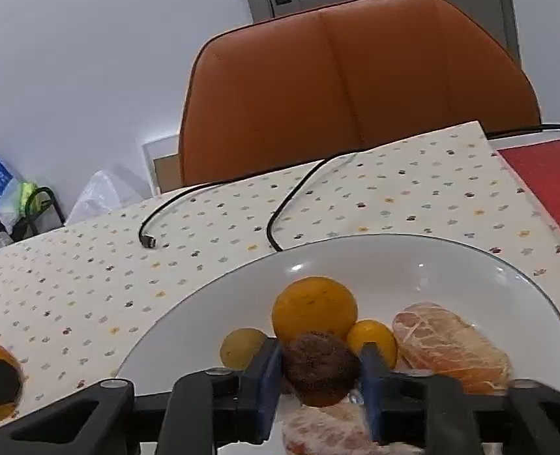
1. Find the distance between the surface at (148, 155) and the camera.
Roughly 69.7 inches
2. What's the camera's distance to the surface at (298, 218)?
Roughly 16.1 inches
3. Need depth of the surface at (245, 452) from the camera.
Roughly 8.1 inches
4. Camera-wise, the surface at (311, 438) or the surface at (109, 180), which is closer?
The surface at (311, 438)
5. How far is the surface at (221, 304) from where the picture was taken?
Roughly 10.7 inches
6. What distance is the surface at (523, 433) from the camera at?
Roughly 2.8 inches
